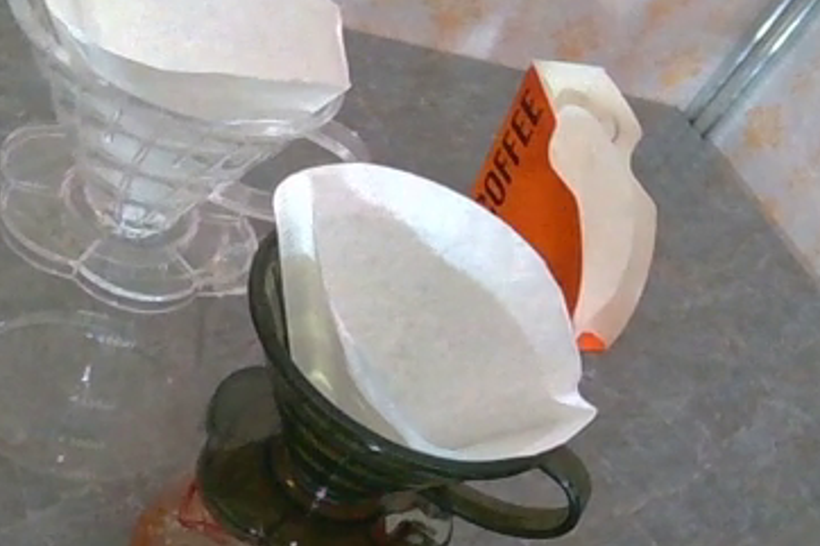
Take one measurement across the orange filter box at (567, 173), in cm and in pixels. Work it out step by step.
Real size ≈ 13.9 cm
Edges: (514, 99), (644, 282)
Size in the image = sqrt((644 - 514)^2 + (282 - 99)^2) = 224 px
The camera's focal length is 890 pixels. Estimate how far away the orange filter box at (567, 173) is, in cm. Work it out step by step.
Distance from the camera = focal length * real size / size in the image = 890 * 13.9 / 224 = 55.2 cm
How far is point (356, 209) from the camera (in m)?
0.280
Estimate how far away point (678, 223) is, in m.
0.765
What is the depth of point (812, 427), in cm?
64.3
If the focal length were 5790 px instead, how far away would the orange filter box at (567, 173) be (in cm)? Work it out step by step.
Distance from the camera = focal length * real size / size in the image = 5790 * 13.9 / 224 = 359.3 cm
